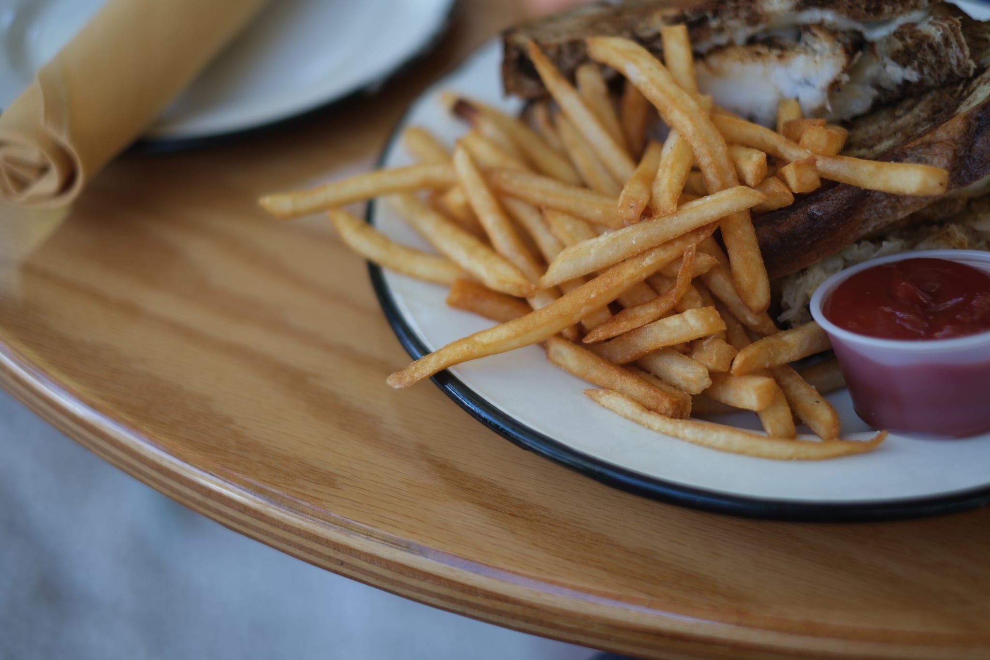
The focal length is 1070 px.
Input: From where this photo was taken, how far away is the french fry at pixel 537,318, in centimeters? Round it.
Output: 28 centimeters
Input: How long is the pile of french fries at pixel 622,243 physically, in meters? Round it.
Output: 0.18 meters
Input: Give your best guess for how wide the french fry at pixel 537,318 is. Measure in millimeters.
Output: 8 millimeters
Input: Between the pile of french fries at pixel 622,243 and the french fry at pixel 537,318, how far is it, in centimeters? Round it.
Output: 3 centimeters
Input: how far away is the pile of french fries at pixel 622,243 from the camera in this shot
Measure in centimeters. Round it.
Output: 27 centimeters
